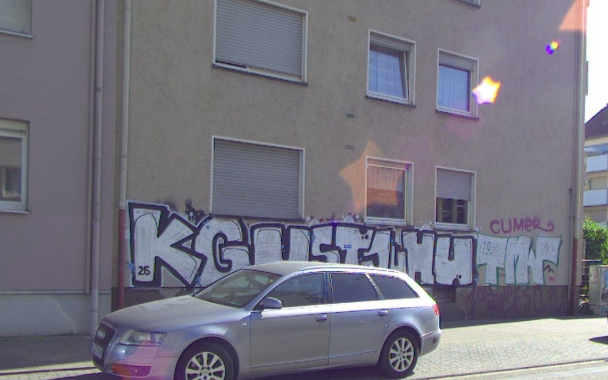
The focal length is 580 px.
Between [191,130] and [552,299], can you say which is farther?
[552,299]

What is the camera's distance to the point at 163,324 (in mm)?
6122

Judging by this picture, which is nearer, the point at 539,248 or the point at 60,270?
the point at 60,270

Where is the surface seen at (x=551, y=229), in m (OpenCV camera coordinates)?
(6.95, 1.07, 16.58)

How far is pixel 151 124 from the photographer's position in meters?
10.7

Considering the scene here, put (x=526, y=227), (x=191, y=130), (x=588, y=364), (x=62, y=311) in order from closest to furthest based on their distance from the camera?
(x=588, y=364) < (x=62, y=311) < (x=191, y=130) < (x=526, y=227)

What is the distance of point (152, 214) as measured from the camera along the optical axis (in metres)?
10.5

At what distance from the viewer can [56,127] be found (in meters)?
9.71

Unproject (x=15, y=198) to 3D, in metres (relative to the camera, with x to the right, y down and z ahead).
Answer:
(-4.76, 0.13, 9.50)

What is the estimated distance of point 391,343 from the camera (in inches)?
306

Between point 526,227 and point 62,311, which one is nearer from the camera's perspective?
point 62,311

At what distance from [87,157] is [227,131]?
2.74 m

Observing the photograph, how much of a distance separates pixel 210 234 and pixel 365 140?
424 centimetres

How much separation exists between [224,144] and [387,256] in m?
4.55

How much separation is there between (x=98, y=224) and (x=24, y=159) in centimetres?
153

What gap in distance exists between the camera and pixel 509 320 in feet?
45.3

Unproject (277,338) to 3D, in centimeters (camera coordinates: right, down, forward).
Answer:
(-32, 168, 669)

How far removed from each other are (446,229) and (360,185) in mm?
2746

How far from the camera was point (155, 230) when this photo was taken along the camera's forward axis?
1062cm

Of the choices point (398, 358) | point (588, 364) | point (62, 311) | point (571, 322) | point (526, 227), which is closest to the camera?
point (398, 358)

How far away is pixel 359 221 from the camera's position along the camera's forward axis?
1298cm

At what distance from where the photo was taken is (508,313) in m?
15.3

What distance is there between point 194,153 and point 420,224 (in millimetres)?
5792
